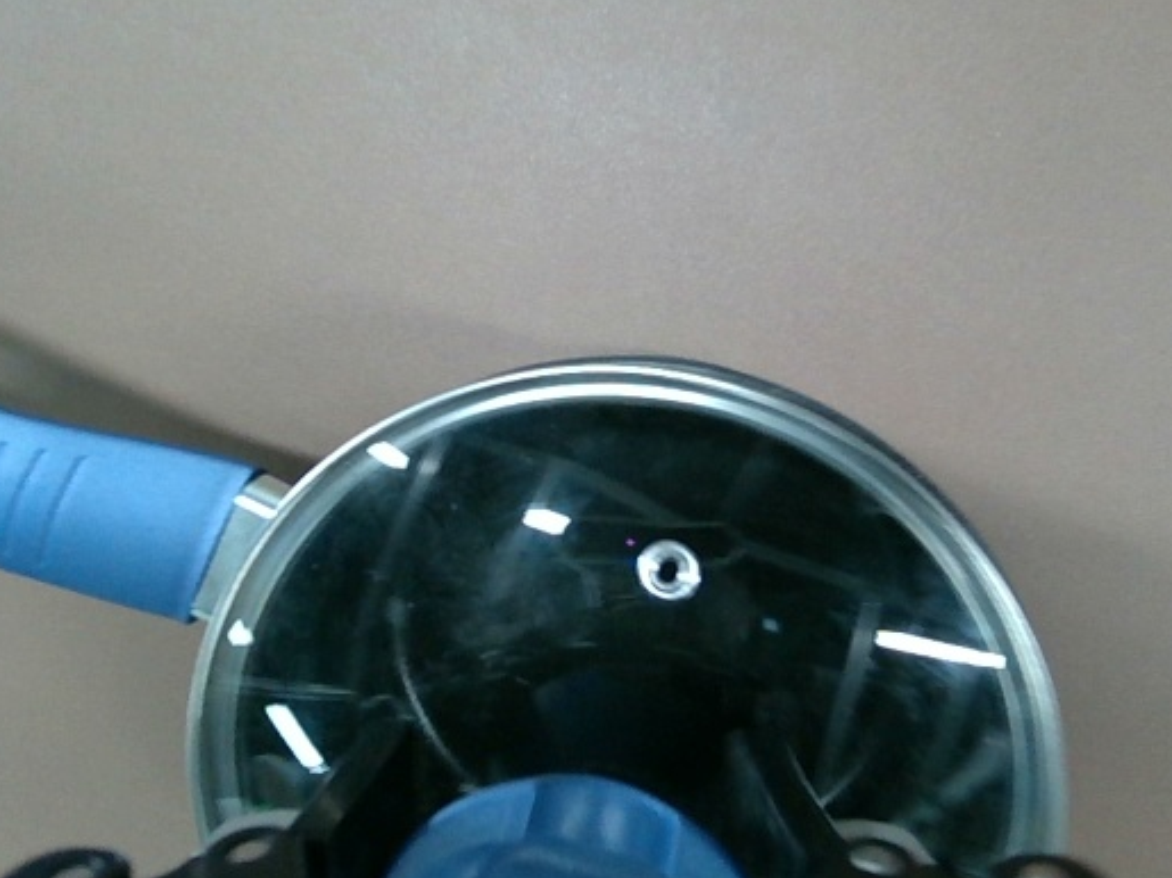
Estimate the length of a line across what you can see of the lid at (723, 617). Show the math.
Real size ≈ 15.5 cm
Opposite edges: (238, 581), (1034, 641)
Size in pixels = sqrt((1034 - 238)^2 + (641 - 581)^2) = 798 px
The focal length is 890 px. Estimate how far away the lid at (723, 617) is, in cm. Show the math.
Depth = focal length * real size / size in pixels = 890 * 15.5 / 798 = 17.3 cm
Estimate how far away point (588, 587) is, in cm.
16.9
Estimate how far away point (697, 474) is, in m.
0.168
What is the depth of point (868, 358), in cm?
24.5
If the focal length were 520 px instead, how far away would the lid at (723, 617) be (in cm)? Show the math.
Depth = focal length * real size / size in pixels = 520 * 15.5 / 798 = 10.1 cm
